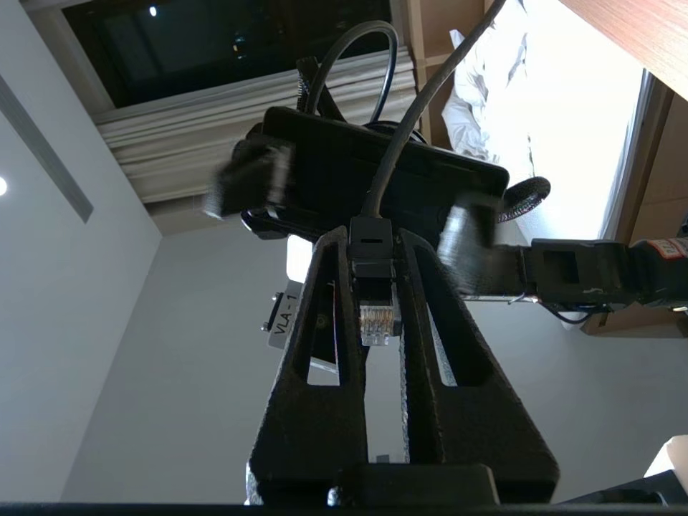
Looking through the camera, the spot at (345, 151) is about 20.4 centimeters away.
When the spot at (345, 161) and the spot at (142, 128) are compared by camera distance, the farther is the spot at (142, 128).
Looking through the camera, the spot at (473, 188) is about 19.4 centimeters away.
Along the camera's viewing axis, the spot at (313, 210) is 21.1 centimeters out.
